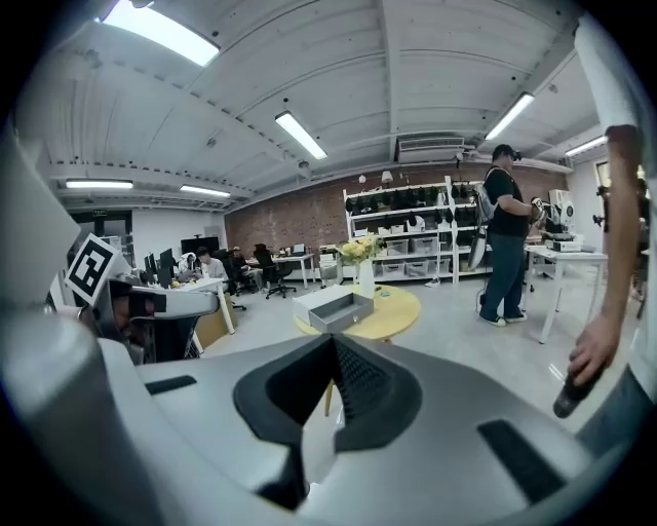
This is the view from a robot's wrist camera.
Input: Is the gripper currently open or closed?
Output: The gripper appears to be open, as there is a gap between its jaws.
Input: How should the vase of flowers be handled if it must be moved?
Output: It should be held firmly by its body and kept upright so that neither the vase nor the flowers are damaged.
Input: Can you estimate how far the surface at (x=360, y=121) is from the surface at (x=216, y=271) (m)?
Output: A straight line from the surface at (x=216, y=271) to the surface at (x=360, y=121) would be 3.36m long.
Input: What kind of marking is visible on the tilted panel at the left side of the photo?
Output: The panel bears a black and white square marker with a blocky pattern.
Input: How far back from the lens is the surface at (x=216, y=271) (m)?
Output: Relative to the camera, the surface at (x=216, y=271) sits at a depth of 2.17m.
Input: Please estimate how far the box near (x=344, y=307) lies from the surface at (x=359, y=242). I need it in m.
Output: The box near (x=344, y=307) and the surface at (x=359, y=242) are 0.32m apart.
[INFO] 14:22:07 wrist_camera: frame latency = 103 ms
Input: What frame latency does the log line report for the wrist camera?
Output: The log line reports a frame latency of 103 ms.
